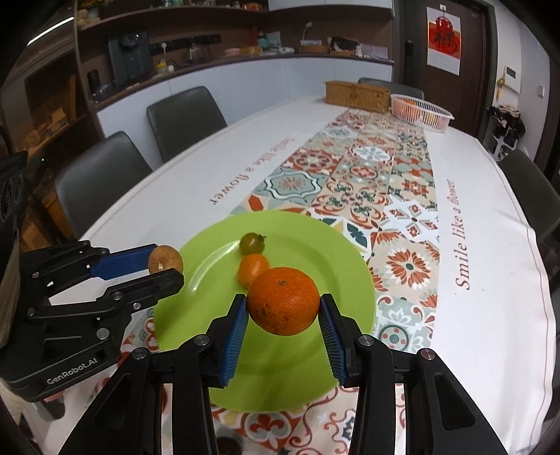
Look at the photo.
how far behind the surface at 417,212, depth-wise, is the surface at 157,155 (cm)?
54.7 cm more distance.

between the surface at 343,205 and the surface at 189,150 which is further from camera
The surface at 189,150 is farther.

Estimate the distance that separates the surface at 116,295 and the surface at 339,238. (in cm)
It's about 20.6 cm.

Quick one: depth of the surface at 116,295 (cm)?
The depth is 9.0 cm.

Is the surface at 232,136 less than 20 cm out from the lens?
No.

